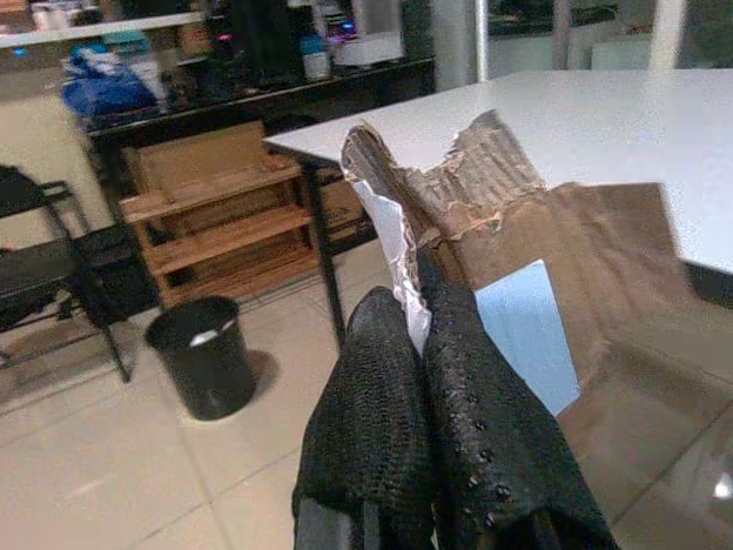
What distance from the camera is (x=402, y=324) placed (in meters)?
0.076

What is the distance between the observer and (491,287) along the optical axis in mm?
126

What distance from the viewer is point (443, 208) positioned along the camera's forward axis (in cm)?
13.4

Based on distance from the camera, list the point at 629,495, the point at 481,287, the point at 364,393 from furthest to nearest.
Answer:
1. the point at 629,495
2. the point at 481,287
3. the point at 364,393

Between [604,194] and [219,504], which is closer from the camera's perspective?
[604,194]

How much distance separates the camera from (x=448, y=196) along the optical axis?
13.5 cm

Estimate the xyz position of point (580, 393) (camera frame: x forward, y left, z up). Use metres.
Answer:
(0.115, -0.051, -0.028)

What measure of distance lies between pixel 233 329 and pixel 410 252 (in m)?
1.109

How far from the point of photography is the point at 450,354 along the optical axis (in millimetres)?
69

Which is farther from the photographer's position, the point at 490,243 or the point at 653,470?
the point at 653,470

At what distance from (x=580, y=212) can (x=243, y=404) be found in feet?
3.942

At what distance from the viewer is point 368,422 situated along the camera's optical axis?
0.060m

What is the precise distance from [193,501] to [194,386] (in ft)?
0.830

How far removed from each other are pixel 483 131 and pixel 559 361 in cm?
7.7

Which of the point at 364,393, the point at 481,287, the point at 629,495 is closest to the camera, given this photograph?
the point at 364,393

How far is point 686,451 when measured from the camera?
37.30 inches

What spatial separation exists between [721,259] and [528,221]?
0.259 meters

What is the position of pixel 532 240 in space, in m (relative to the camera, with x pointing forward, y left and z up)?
(0.139, -0.048, 0.010)

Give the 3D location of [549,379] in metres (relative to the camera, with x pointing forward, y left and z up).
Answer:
(0.118, -0.045, -0.026)

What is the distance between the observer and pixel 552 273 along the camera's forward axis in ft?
0.453

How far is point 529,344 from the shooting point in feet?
0.413

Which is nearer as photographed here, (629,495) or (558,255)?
(558,255)

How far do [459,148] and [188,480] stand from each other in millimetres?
1117
